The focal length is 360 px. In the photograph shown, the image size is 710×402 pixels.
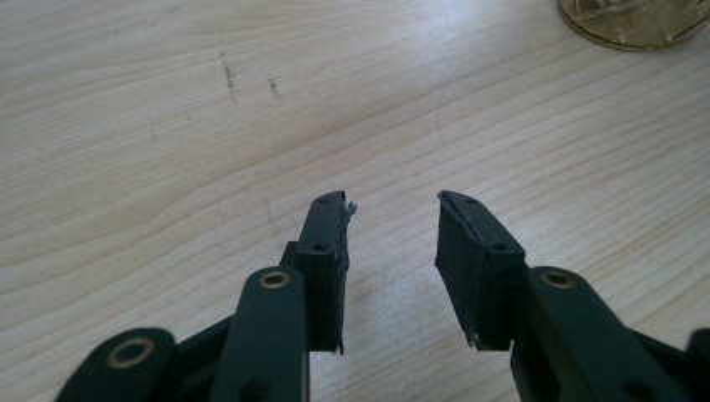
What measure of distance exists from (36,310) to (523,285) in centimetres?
16.9

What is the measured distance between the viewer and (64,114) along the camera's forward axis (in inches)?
7.23

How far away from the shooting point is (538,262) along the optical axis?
132 mm

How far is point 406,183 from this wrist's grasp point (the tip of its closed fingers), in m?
0.043

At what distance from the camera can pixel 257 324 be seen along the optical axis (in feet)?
0.198

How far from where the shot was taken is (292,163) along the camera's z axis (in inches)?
6.29

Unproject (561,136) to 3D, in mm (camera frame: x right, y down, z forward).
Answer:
(91, -28, 157)

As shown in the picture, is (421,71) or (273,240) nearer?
(273,240)

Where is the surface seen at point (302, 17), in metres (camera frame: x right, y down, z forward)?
(-0.029, -0.105, 0.207)

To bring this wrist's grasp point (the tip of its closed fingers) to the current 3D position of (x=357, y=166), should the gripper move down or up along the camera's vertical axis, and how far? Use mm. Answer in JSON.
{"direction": "up", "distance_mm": 21}

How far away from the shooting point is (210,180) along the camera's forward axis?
0.159 meters

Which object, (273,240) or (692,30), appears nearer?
(273,240)

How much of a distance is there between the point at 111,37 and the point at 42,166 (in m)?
0.090

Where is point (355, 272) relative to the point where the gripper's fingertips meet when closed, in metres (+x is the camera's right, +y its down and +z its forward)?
(-0.010, 0.020, 0.023)

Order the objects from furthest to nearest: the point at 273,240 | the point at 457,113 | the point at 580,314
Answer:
the point at 457,113, the point at 273,240, the point at 580,314

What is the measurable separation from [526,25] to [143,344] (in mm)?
216

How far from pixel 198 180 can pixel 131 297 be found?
5.3 centimetres

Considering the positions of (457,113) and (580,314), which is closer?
(580,314)

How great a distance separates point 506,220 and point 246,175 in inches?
4.30

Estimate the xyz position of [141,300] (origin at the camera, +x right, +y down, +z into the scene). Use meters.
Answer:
(-0.080, 0.038, 0.136)

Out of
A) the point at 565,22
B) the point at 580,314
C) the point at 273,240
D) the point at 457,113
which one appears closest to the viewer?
the point at 580,314

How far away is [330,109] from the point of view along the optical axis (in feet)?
0.567

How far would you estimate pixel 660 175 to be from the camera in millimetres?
145

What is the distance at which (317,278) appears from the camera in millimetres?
77

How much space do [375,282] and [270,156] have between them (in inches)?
2.89

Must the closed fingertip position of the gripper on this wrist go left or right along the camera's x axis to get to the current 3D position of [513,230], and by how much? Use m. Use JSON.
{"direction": "right", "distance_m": 0.051}

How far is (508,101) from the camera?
0.551 feet
